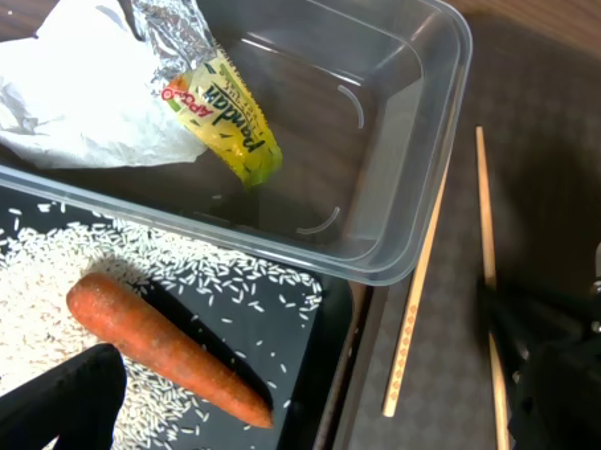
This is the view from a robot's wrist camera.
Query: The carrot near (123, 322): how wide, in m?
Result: 0.02 m
